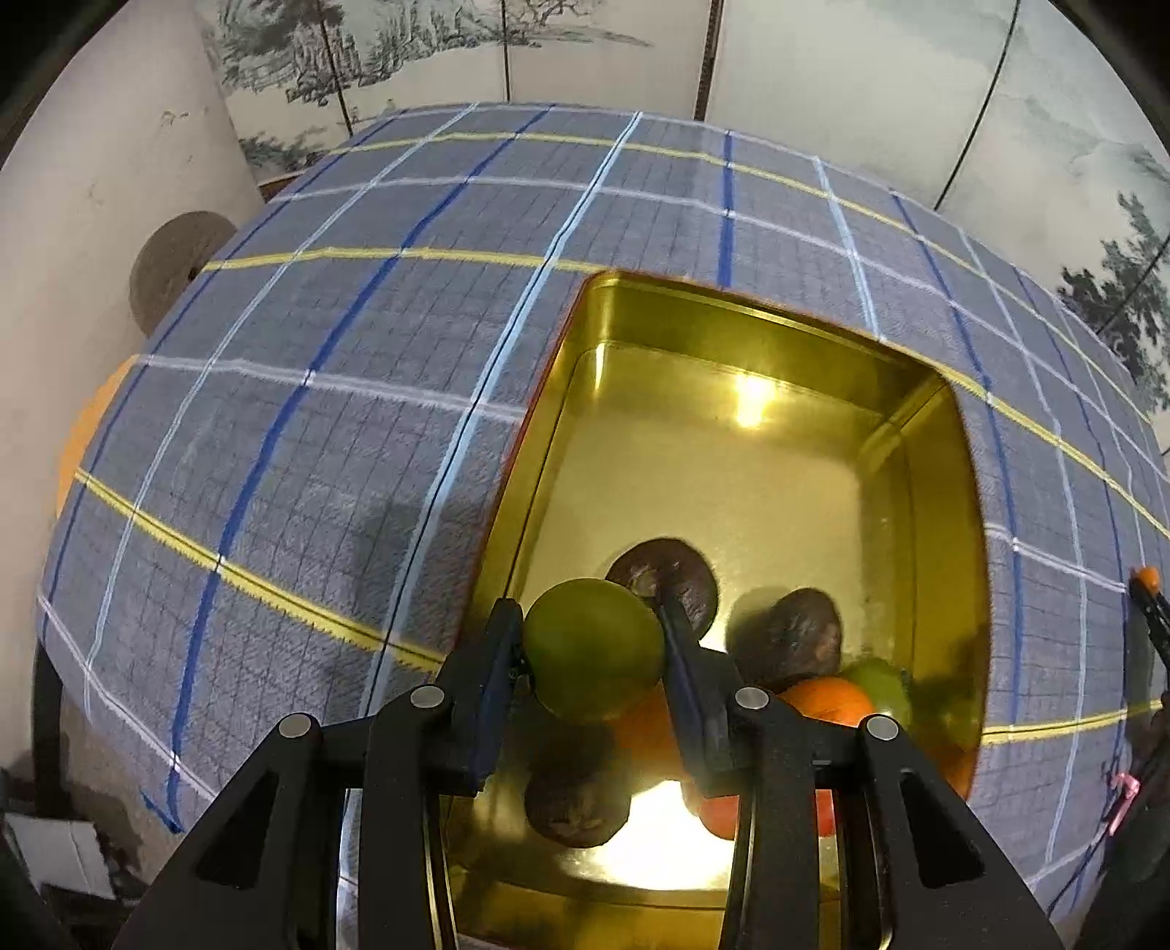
To grasp the round green fruit near (594, 647), the gripper must open about thirty-one millimetres.
The depth of the round green fruit near (594, 647) is ninety-three millimetres.
